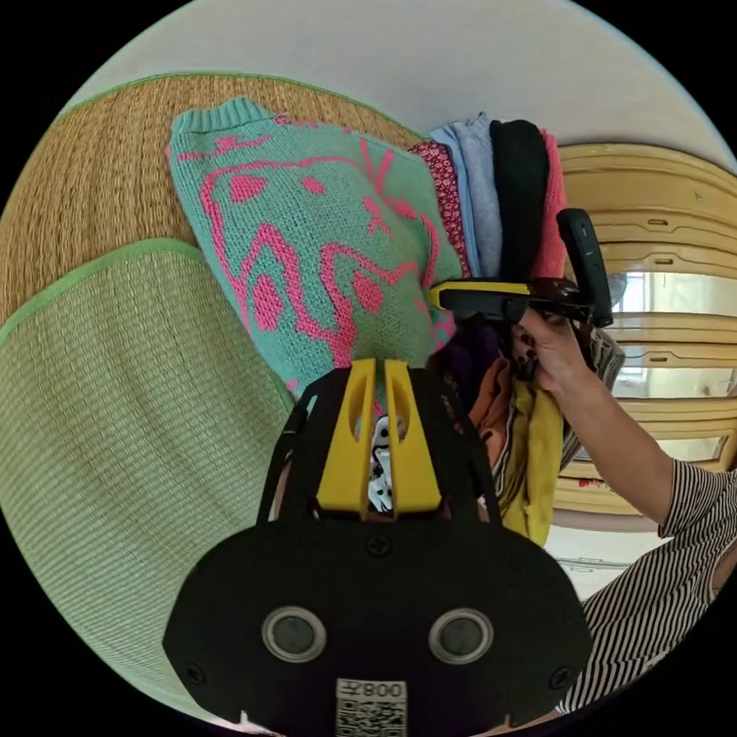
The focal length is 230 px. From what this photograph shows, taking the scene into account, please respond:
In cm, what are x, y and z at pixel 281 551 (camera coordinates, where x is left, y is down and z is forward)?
(2.2, 4.5, 4.5)

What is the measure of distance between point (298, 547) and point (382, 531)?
21mm

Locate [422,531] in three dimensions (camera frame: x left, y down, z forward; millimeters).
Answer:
(-13, 41, 49)

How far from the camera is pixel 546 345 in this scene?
0.509 ft

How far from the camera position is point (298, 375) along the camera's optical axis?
12.2 cm

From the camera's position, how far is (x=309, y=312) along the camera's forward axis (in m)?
0.110

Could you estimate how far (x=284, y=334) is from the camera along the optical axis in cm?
11.1

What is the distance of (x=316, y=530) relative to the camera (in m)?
0.050

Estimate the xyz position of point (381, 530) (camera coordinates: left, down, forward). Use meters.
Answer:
(-0.003, 0.041, 0.050)

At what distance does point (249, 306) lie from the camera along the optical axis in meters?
0.104

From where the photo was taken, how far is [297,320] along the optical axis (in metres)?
0.109

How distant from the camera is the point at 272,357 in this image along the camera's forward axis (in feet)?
0.384

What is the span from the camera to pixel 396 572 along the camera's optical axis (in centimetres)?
4.1
